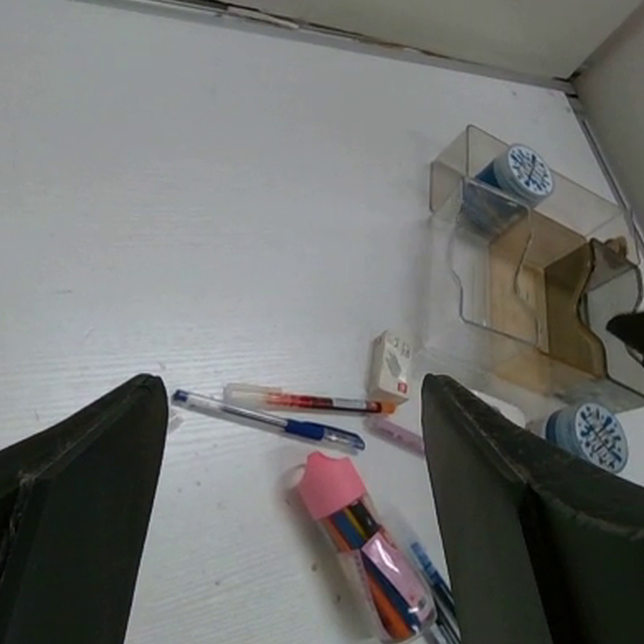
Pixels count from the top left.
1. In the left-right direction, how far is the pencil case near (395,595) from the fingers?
Right by 57 millimetres
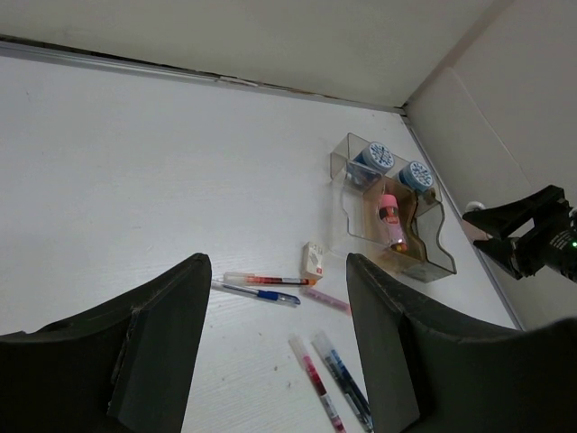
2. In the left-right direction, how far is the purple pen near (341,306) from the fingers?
Right by 83 millimetres
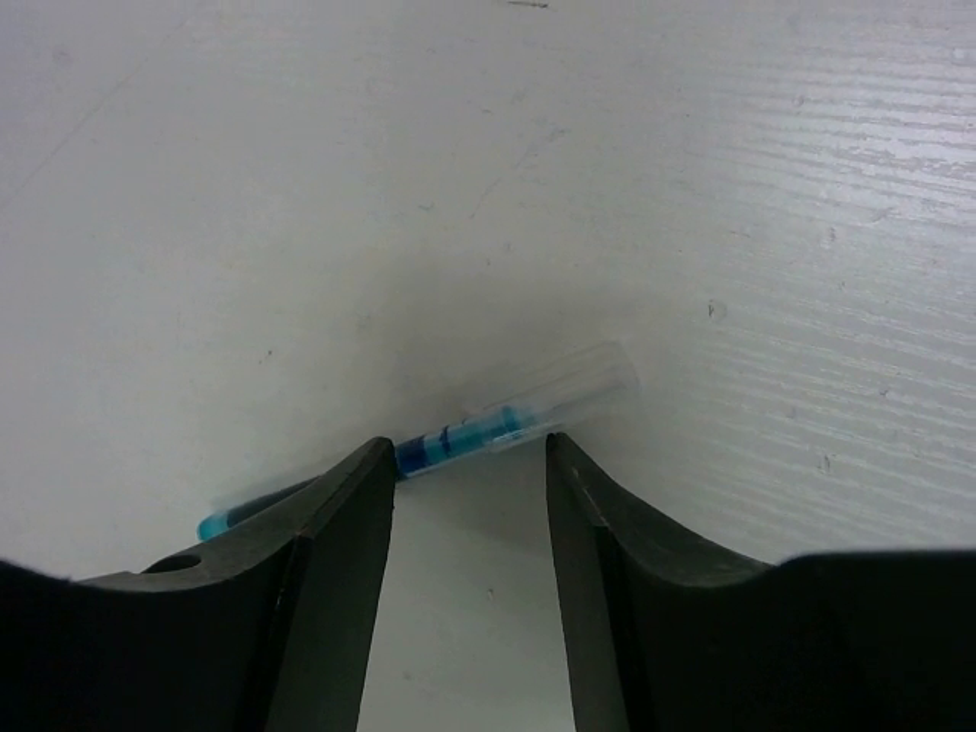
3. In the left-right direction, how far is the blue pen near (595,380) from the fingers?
Right by 30 millimetres
